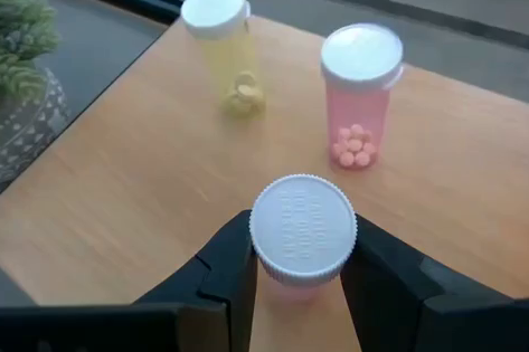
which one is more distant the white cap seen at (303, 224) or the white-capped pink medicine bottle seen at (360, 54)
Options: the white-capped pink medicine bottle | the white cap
the white-capped pink medicine bottle
